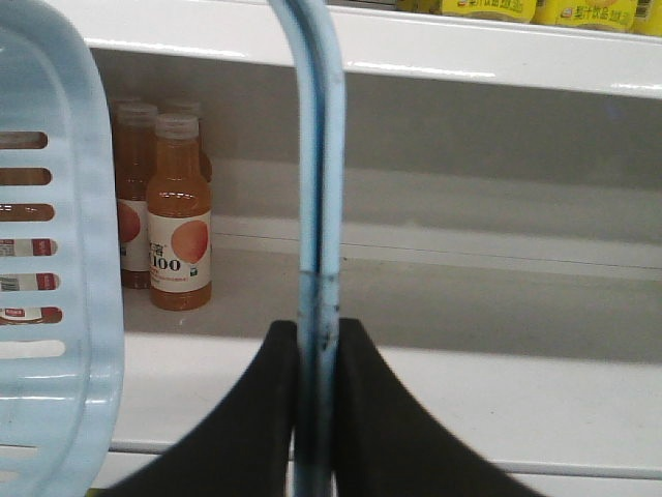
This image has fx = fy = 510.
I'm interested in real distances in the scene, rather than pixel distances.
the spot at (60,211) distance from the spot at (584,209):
62.7 centimeters.
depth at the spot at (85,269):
25.9 centimeters.
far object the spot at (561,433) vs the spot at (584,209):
The spot at (584,209).
